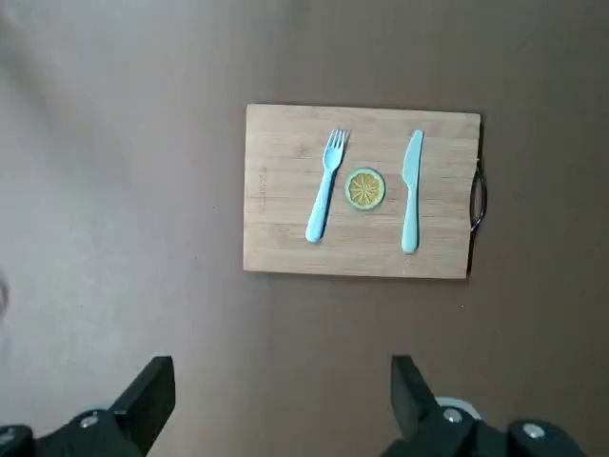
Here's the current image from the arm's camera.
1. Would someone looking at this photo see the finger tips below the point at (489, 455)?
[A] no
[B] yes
A
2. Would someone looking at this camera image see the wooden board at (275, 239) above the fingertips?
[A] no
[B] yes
B
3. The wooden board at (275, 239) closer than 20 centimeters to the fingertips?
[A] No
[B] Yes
A
